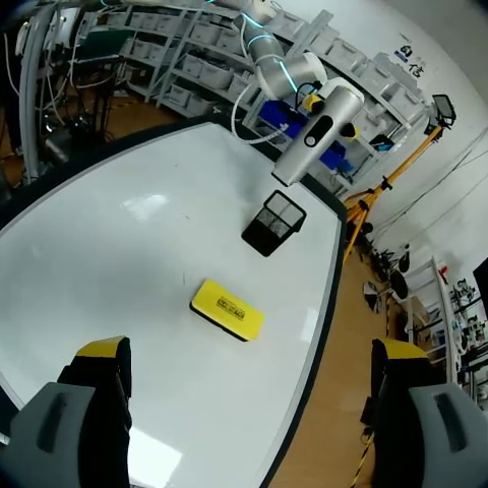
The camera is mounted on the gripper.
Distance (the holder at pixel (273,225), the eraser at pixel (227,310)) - 17.1 centimeters
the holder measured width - 7.2 centimeters
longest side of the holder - 12.0 centimeters
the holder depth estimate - 38.1 centimeters
